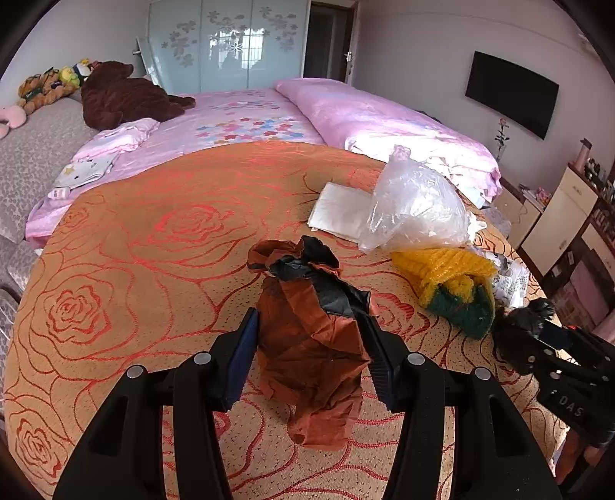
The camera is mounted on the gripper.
[request] How far away does the point at (300, 56) sit from the point where this was shot? Round it.
[reply] 251cm
[request] What distance is the point at (351, 326) from the camera at? Round it.
[reply] 9cm
[request] hey which is further back, the point at (440, 224) or the point at (130, 362)
[reply] the point at (440, 224)
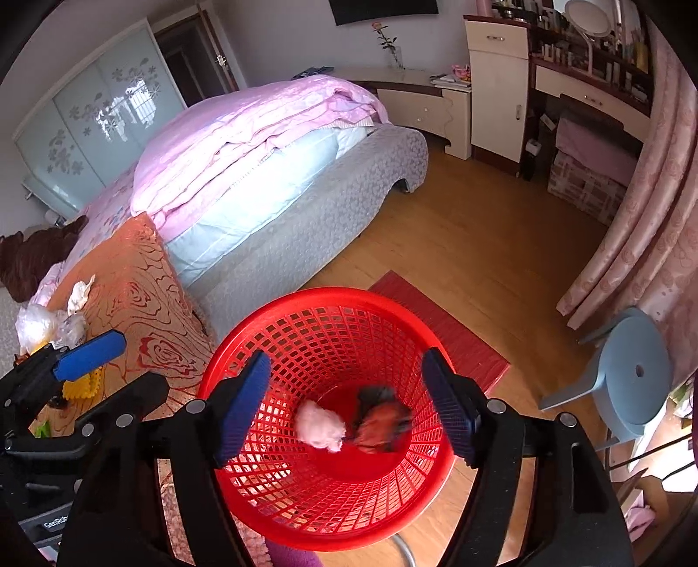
[request] How far away does the point at (465, 293) sit from the point where this was shot? Round it.
[reply] 80cm
[request] What distance is the point at (334, 420) from the camera at? Round it.
[reply] 29cm
[request] hey which is further back, the point at (459, 480) or the point at (506, 329)
[reply] the point at (506, 329)
